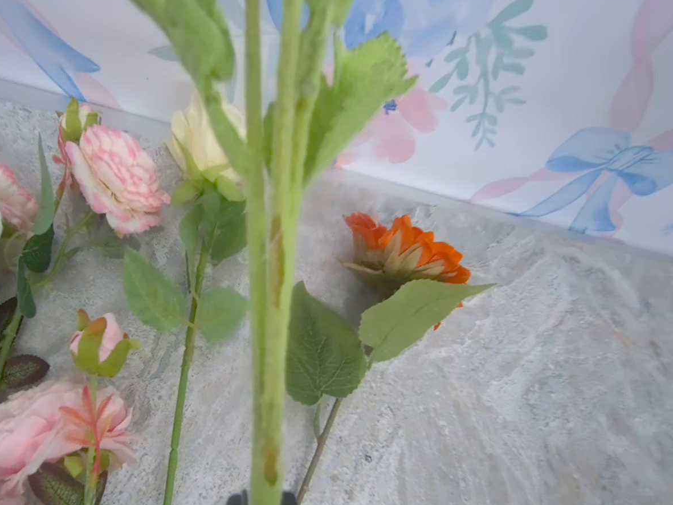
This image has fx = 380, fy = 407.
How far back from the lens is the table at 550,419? 34.8 cm.
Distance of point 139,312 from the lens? 19.5 cm.
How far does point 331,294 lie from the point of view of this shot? 31.3 cm.
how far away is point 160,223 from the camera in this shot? 27.6 cm.
